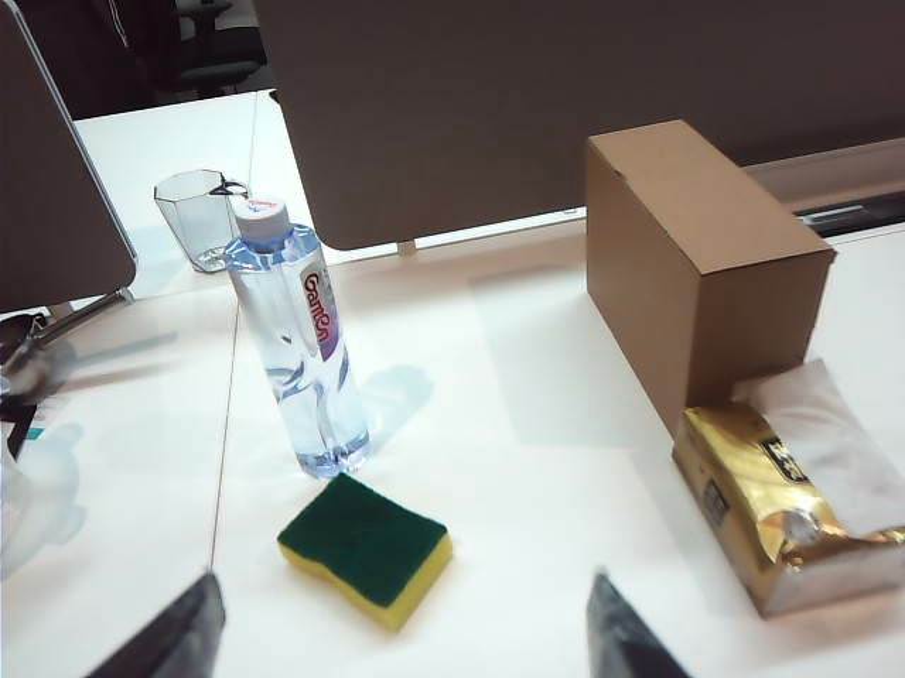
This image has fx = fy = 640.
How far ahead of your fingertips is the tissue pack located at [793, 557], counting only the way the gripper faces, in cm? Roughly 20.7 centimeters
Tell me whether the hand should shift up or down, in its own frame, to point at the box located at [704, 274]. Down
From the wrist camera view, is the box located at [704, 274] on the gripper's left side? No
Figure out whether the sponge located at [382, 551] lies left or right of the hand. Left
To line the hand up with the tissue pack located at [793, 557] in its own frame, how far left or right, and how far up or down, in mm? 201 millimeters to the right; 216 millimeters down
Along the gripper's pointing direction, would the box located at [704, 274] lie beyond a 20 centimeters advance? Yes
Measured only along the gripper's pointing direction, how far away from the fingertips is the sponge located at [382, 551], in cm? Roughly 24.8 centimeters
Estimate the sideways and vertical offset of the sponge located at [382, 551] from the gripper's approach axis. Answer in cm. 4.9 centimeters to the left; 25.8 centimeters down
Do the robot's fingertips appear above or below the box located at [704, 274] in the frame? Below
